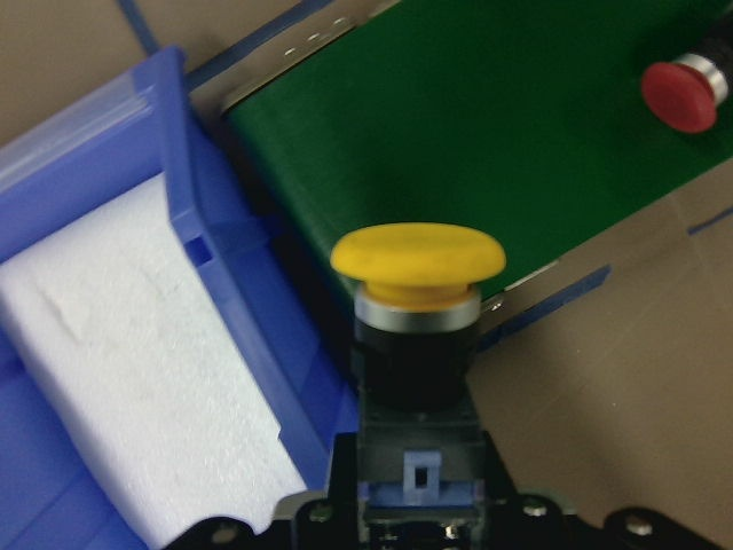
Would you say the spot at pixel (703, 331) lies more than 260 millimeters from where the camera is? yes
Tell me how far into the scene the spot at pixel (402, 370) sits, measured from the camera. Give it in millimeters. 133 millimeters, roughly.
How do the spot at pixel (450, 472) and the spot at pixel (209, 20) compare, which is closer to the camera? That would be the spot at pixel (450, 472).
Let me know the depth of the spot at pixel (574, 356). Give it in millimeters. Estimated at 340 millimeters.
